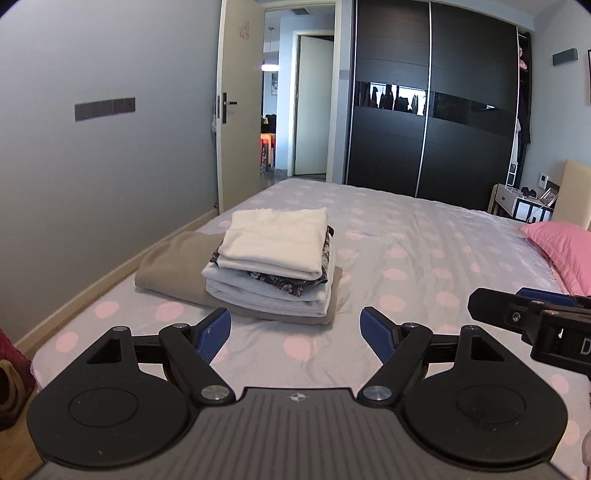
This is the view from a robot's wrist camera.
Going straight from the dark wardrobe near (432, 111) to the open door near (240, 107) covers 1.74 m.
Looking through the camera, the open door near (240, 107) is about 2.19 m away.
From the lens, the spot at pixel (244, 291) is about 0.56 m away.
The z-distance from the camera to the dark wardrobe near (432, 111) is 2.05 m.
Comparing the dotted bed near (425, 251) and the spot at pixel (218, 78), the smaller distance from the camera belongs to the dotted bed near (425, 251).
The camera is separated from the spot at pixel (135, 288) by 0.67 m.
